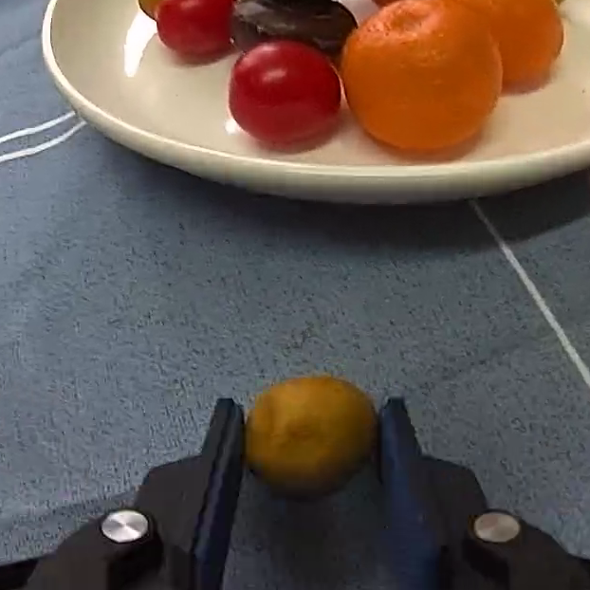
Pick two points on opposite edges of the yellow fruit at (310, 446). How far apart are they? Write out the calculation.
True span ≈ 2.5 cm
Opposite edges: (310, 377), (310, 497)
Span in pixels = 497 - 377 = 120 px
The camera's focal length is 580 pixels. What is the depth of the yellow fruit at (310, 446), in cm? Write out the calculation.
Distance = focal length * true span / span in pixels = 580 * 2.5 / 120 = 12.1 cm
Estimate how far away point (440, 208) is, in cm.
16.5
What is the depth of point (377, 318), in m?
0.147
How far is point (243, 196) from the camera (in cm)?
17.3
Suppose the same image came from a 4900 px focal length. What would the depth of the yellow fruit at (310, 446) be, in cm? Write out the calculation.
Distance = focal length * true span / span in pixels = 4900 * 2.5 / 120 = 102.1 cm
